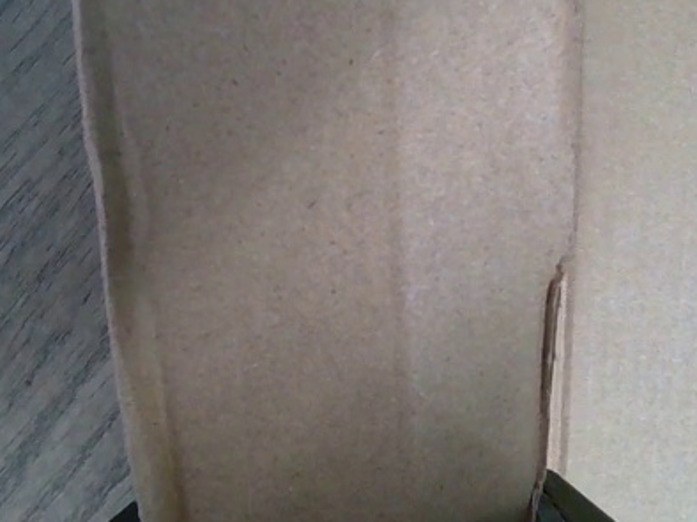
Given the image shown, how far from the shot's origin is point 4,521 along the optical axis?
0.166m

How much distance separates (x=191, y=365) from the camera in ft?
0.225

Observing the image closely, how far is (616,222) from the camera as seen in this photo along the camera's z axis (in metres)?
0.153

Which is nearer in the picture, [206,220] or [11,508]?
[206,220]

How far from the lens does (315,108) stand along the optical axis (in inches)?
2.59

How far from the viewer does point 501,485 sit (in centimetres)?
7.6

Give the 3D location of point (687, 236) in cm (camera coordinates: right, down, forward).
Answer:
(7.6, -0.6, 15.3)

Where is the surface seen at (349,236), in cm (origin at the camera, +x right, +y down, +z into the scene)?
(0.0, -0.2, 6.8)

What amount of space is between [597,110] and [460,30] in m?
0.098

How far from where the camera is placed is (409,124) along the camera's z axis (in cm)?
6.7

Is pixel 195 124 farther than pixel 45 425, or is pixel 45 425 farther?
pixel 45 425

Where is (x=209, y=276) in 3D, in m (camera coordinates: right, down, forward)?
(-0.013, 0.002, 0.067)

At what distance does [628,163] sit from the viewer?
153 millimetres

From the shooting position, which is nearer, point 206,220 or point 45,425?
point 206,220

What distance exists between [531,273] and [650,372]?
0.331ft

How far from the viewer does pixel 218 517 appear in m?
0.071

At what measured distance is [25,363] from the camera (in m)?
0.162

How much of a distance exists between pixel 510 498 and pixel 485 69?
4.6 centimetres

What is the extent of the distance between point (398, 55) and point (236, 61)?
1.5cm

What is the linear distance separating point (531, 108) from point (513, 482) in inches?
1.60

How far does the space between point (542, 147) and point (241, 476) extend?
0.148 ft
